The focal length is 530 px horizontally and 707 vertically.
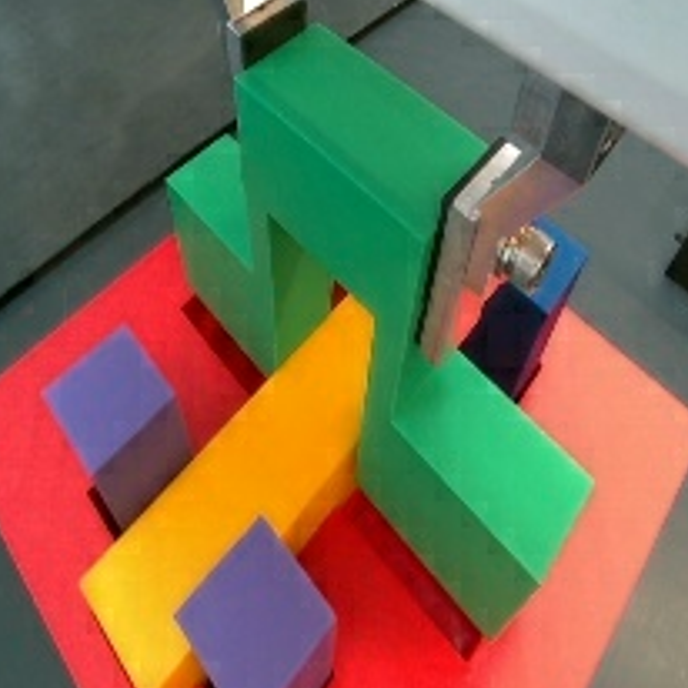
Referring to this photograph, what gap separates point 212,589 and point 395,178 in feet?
0.297

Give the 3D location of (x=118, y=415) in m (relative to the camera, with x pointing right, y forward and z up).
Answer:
(-0.069, 0.155, -0.016)

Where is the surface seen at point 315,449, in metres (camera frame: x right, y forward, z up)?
(-0.010, 0.183, -0.028)

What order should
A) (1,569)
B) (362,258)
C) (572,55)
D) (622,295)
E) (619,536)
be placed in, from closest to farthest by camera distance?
(572,55) → (362,258) → (619,536) → (1,569) → (622,295)

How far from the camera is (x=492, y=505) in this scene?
0.489 feet

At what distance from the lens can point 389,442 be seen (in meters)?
0.167

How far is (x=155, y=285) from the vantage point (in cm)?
24.7

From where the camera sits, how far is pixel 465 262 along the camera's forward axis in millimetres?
113

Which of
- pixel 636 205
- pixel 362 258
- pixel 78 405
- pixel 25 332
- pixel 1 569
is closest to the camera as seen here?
pixel 362 258

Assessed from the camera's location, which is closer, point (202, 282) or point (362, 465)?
point (362, 465)

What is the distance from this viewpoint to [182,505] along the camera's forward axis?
170 mm

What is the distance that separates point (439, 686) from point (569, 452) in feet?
0.300

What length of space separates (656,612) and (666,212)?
21.6 cm

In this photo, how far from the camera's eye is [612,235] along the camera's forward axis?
0.355m

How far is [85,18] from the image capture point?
318 mm

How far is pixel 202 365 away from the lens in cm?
22.8

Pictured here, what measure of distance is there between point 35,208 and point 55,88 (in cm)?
5.7

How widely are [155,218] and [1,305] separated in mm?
101

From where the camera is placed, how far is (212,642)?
0.129 meters

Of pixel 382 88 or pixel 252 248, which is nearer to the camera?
pixel 382 88

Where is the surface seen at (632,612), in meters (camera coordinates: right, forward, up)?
(0.133, 0.245, -0.093)

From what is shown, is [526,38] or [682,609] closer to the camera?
[526,38]

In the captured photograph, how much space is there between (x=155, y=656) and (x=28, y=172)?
253 millimetres
